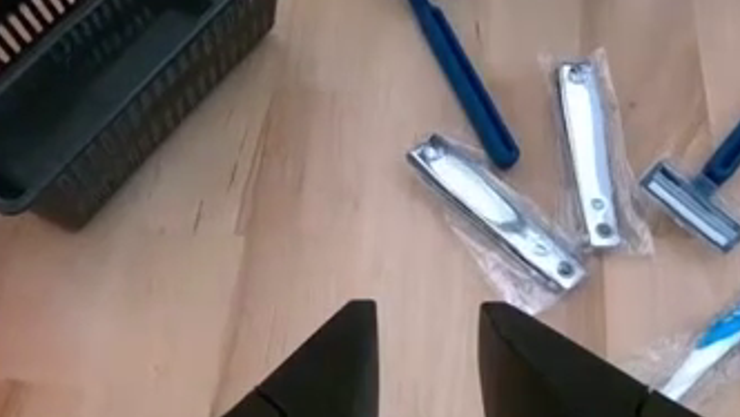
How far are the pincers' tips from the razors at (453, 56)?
About 22.0 cm
